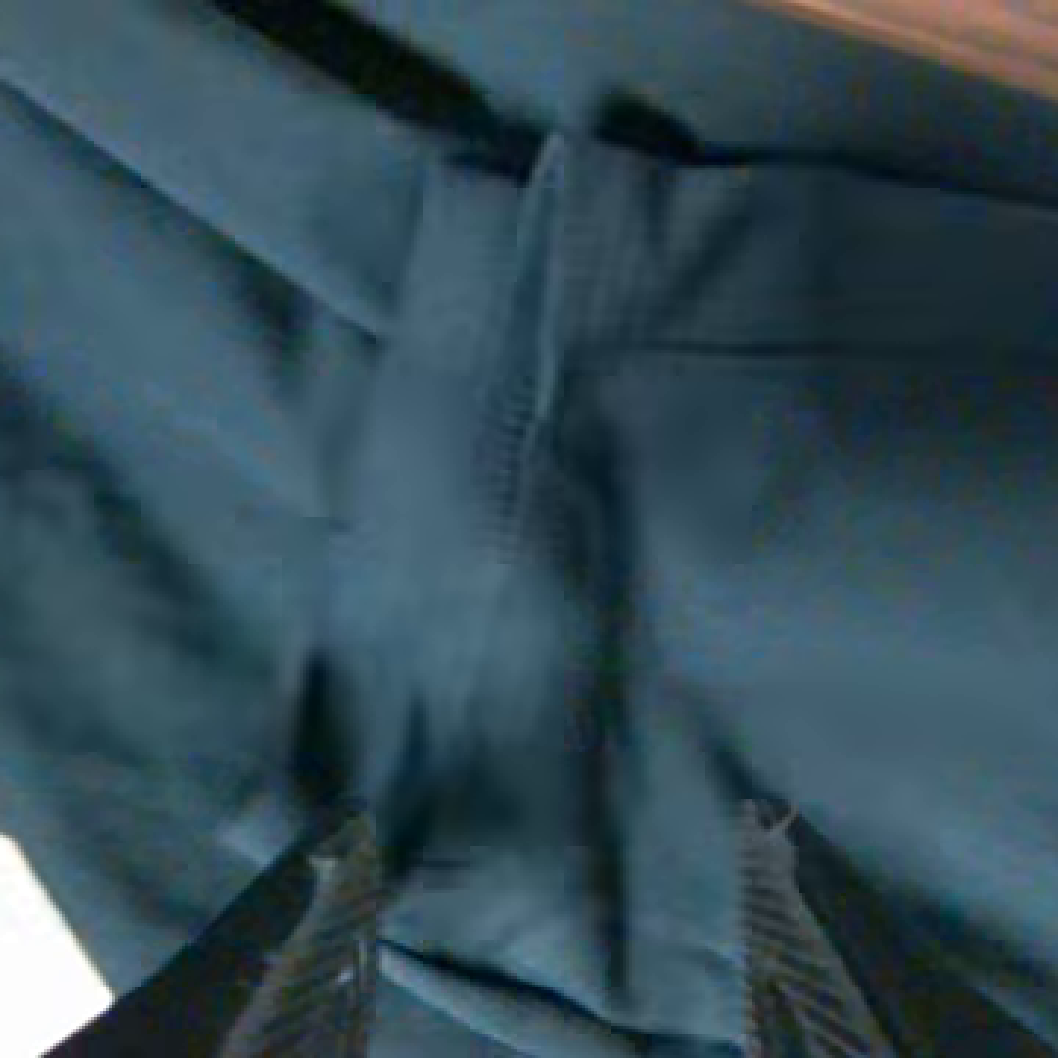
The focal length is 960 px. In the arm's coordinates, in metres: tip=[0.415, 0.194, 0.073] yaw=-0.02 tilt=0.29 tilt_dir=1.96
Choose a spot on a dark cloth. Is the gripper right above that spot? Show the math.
Dark cloth: pixel (504, 530)
Where the gripper would land: (605, 664)
Gap right in the image ~ -0.017 m
Gap up in the image ~ 0.023 m
Image right, in the arm's axes = (cos(yaw), sin(yaw)) = (cos(-0.02), sin(-0.02)) = (1.000, -0.020)
Image up, in the arm's axes = (-sin(yaw), cos(yaw)) = (0.020, 1.000)
Move = gap right * image right + gap up * image up = -0.017 * (1.000, -0.020) + 0.023 * (0.020, 1.000) = (-0.017, 0.023) m
Target = tip + move = (0.415, 0.194) + (-0.017, 0.023) = (0.398, 0.217) m
Length of the move = sqrt((-0.017)**2 + 0.023**2) = 0.029 m
Lined up (within 0.02 m)? 0.029 >= 0.02, so no
